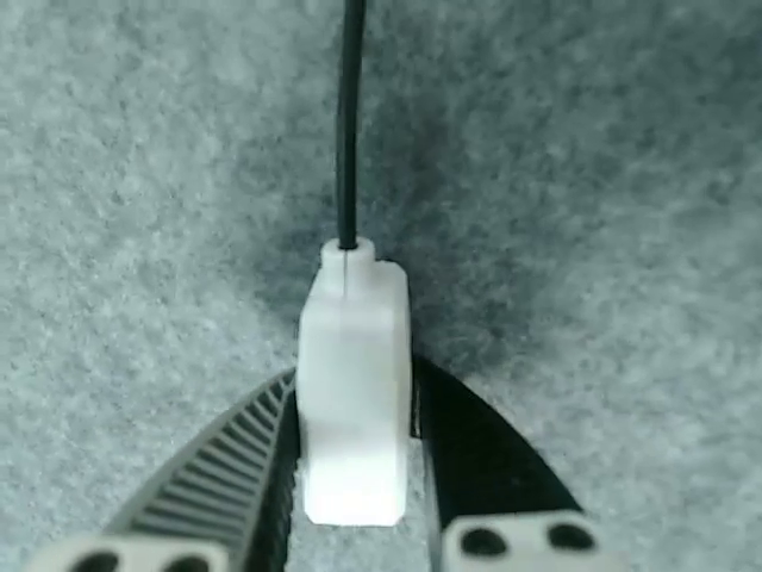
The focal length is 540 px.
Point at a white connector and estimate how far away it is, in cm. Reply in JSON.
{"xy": [354, 333], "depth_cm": 9.9}
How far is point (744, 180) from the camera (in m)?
0.092
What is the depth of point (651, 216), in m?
0.099
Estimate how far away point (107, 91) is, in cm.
12.2
